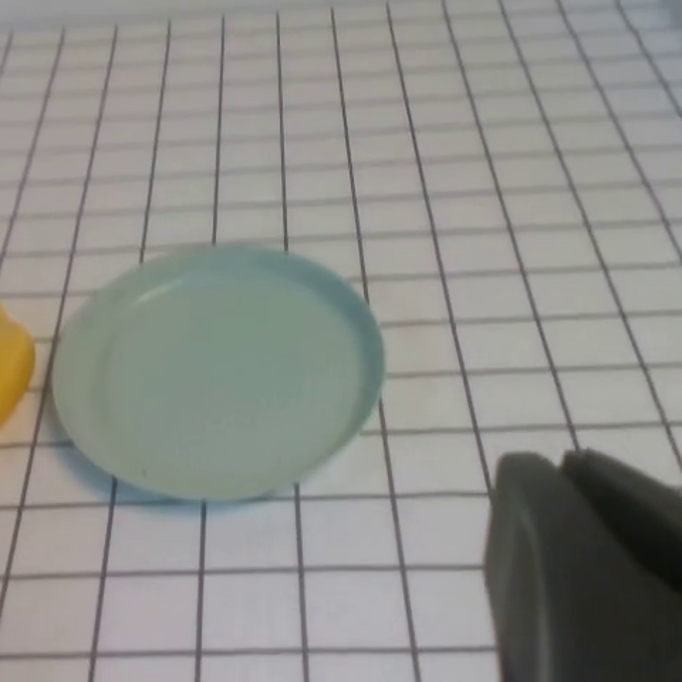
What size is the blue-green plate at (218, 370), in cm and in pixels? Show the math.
Real span ≈ 18.9 cm
Edge pixels: (51, 382), (384, 364)
Span in pixels = √((384 − 51)² + (382 − 364)²) = 333 px
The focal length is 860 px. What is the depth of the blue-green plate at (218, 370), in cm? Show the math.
Distance = focal length × real span ÷ span in pixels = 860 × 18.9 ÷ 333 = 48.8 cm
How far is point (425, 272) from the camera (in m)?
0.545
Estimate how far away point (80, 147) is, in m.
0.667
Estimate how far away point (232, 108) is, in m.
0.681
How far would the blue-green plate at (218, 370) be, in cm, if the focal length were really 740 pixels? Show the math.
Distance = focal length × real span ÷ span in pixels = 740 × 18.9 ÷ 333 = 42.0 cm
